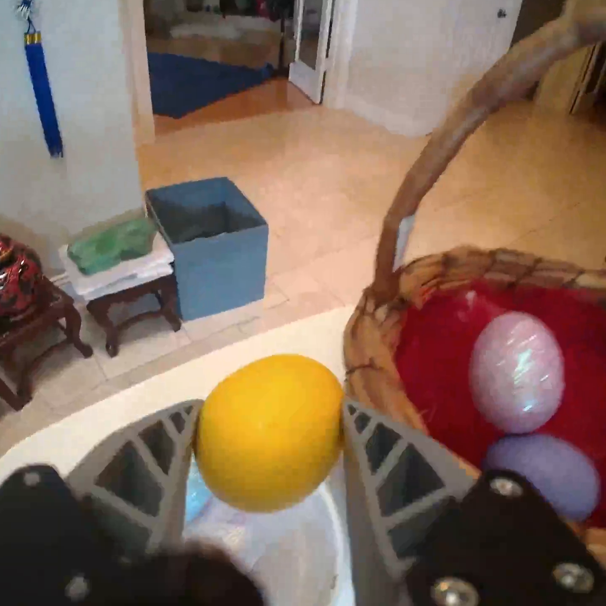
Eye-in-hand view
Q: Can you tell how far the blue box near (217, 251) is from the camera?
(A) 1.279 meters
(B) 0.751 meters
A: (A)
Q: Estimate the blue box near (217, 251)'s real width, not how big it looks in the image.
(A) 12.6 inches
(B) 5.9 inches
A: (A)
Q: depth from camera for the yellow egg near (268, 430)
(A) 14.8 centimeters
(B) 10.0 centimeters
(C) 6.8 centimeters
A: (B)
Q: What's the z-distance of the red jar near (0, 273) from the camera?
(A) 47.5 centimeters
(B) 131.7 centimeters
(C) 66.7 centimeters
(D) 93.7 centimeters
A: (D)
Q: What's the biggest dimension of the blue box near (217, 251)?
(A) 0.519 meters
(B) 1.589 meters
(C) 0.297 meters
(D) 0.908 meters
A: (A)
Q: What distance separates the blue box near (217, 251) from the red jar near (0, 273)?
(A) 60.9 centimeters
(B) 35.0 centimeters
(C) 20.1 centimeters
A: (A)
